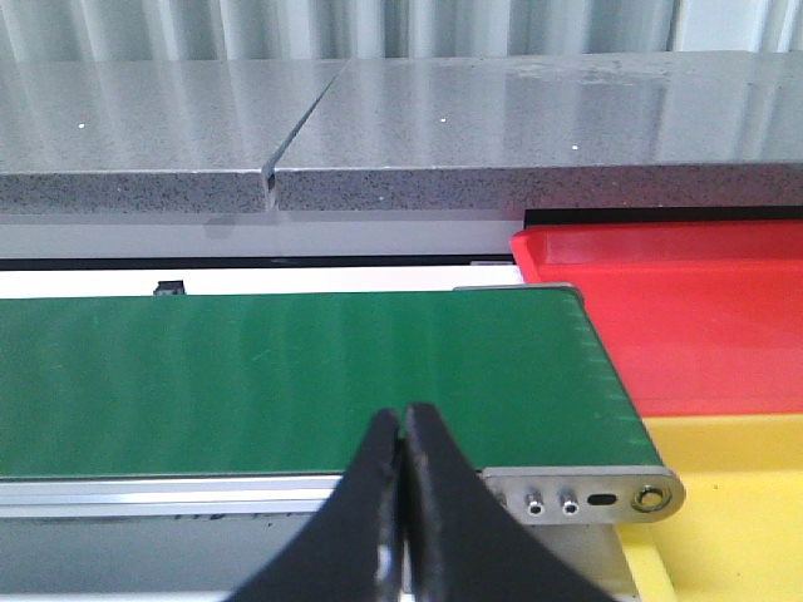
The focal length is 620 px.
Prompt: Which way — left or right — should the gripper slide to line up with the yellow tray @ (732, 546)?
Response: Right

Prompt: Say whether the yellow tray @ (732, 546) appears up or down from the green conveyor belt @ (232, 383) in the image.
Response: Down

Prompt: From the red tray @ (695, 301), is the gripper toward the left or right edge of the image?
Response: Left

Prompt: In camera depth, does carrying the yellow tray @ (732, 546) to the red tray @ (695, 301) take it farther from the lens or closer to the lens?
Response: Farther

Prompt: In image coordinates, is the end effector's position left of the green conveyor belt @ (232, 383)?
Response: No

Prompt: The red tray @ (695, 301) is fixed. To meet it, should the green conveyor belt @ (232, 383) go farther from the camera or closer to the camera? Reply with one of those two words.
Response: Farther

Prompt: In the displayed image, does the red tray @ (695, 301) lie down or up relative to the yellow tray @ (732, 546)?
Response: Up

